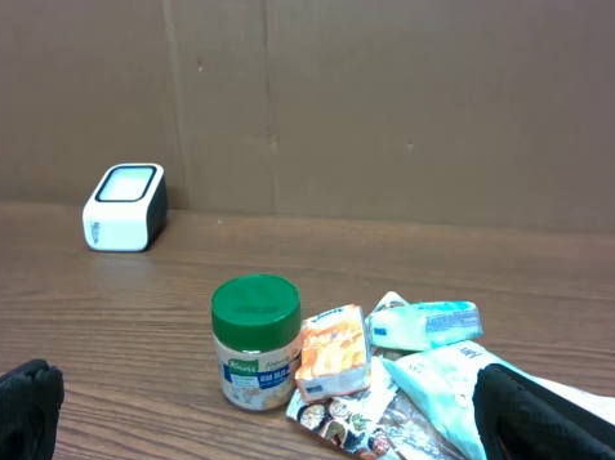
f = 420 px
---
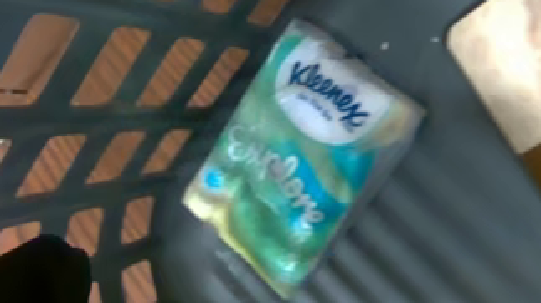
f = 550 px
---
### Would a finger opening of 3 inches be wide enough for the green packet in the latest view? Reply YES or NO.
YES

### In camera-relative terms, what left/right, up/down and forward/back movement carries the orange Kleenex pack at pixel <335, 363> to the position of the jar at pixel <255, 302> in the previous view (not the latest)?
left 2.2 inches, up 1.6 inches, forward 0.5 inches

